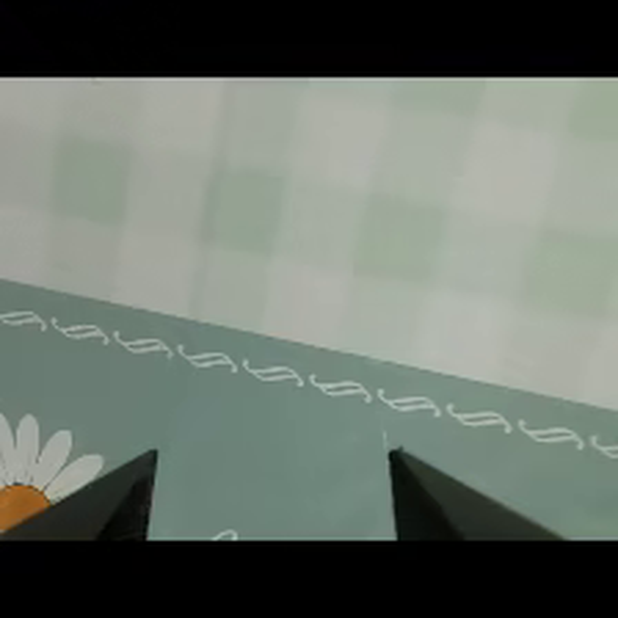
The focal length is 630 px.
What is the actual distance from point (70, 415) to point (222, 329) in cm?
10.1

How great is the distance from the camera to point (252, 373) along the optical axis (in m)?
0.336

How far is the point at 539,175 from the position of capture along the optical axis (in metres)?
0.297

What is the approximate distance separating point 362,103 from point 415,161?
0.122ft

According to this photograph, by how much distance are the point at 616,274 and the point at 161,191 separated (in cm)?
22.6

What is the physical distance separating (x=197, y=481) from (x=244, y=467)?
0.028 m

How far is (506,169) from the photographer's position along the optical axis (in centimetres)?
29.9

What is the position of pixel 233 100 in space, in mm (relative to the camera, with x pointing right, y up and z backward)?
(-17, 119, -309)

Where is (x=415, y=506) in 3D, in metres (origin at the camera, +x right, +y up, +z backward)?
(0.040, -0.045, -0.173)

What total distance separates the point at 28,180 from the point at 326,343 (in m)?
0.178

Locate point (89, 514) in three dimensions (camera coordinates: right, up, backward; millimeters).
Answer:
(-40, -39, -143)

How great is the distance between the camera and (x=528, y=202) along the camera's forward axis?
301 mm

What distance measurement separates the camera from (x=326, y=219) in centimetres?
31.5

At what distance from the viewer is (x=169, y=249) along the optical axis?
32.9 centimetres

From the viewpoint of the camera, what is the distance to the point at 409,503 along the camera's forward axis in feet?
0.579

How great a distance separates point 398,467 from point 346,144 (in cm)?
18.0

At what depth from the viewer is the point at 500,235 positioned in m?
0.305

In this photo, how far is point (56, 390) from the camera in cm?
35.3
